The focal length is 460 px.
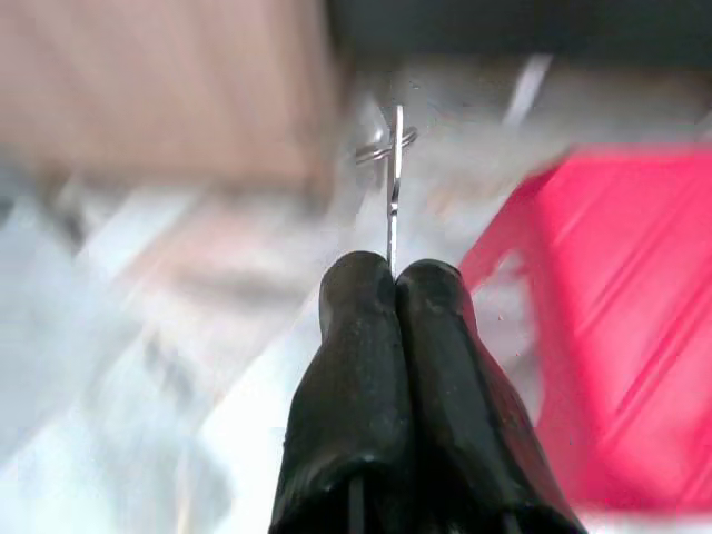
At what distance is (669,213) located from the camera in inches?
12.92

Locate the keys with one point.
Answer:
(392,166)

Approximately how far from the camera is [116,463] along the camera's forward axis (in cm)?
68.0

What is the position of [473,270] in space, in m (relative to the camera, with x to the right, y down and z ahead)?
(0.125, 0.006, 0.499)

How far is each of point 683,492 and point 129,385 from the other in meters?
0.74

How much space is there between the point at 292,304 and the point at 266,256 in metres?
0.11

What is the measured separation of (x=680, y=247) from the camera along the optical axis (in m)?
0.32

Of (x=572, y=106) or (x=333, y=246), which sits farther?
(x=572, y=106)

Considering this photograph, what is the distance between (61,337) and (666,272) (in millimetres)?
876

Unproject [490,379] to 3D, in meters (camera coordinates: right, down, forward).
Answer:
(0.018, 0.016, 0.063)

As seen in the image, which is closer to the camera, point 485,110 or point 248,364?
point 248,364

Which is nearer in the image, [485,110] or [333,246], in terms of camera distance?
[333,246]

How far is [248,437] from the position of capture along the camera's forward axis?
2.257 feet

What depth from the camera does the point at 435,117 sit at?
0.94 metres

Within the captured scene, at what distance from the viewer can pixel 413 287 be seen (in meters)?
0.09

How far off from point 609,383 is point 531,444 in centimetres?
25.5

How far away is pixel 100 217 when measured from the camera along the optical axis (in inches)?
34.17

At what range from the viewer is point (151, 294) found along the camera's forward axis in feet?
2.63
